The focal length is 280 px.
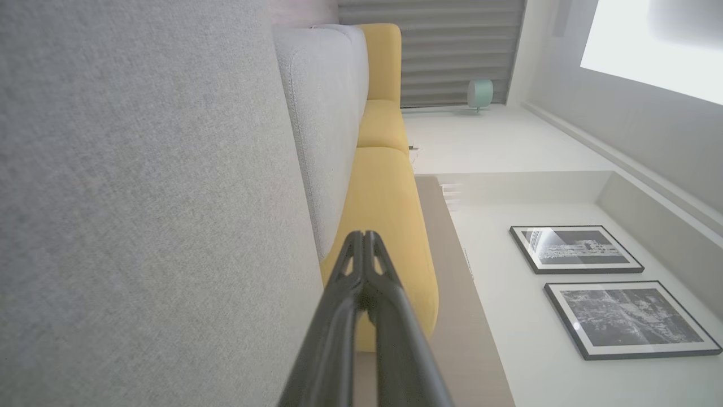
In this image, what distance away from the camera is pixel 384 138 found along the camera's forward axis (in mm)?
1753

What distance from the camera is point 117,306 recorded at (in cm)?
12.7

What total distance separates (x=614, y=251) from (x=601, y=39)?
79.41 inches

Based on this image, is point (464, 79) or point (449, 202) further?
point (464, 79)

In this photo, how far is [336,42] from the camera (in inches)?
38.32

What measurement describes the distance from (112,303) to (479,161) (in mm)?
2359

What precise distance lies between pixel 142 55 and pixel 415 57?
12.433ft

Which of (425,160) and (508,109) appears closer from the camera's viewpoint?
(425,160)

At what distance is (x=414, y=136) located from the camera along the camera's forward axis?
2.706 meters

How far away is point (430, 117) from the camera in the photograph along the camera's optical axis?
3.209 meters

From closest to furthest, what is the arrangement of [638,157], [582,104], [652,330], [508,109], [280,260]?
[280,260] < [652,330] < [638,157] < [582,104] < [508,109]

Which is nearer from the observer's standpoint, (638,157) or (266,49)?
(266,49)

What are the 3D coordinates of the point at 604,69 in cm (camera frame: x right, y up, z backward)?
(213.4, 128.7, -231.0)

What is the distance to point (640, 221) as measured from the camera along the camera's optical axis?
5.691 feet

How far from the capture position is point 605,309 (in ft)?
4.263

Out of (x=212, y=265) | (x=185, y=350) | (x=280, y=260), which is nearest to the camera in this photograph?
(x=185, y=350)

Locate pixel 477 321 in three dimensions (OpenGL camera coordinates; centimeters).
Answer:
(43.2, -39.6, -101.9)

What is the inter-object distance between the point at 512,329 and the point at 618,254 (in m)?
0.955

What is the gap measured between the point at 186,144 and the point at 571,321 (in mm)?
1638

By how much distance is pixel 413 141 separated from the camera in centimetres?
260.1

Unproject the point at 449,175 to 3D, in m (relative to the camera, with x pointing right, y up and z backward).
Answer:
(0.653, 0.297, -2.034)

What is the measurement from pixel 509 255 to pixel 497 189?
0.613 m

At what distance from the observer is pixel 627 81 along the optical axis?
2084 mm
